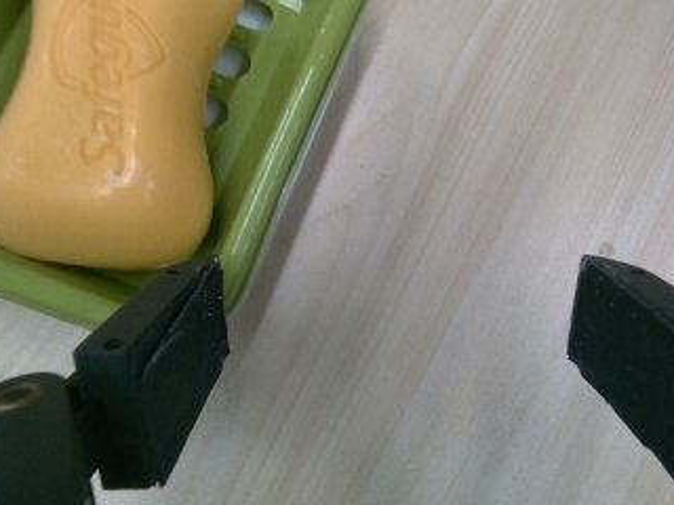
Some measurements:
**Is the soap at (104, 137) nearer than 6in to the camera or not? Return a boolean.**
true

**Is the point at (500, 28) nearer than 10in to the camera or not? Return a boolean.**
true

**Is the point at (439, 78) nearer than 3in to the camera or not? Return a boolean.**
false

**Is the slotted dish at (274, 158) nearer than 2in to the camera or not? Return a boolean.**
false

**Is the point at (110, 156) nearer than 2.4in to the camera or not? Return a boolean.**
false

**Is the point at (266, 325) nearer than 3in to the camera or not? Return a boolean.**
false

